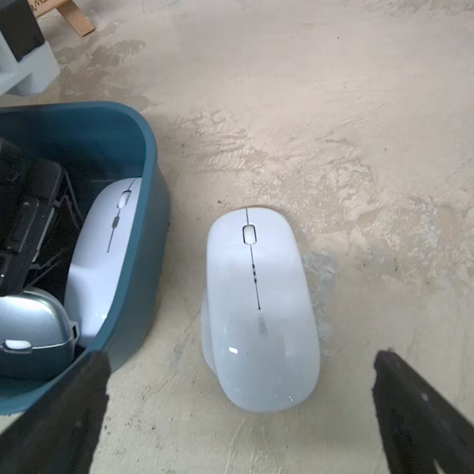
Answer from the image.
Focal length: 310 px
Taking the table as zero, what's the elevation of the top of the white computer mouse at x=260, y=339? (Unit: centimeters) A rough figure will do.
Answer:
3cm
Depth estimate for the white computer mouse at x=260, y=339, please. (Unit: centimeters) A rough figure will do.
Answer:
16cm
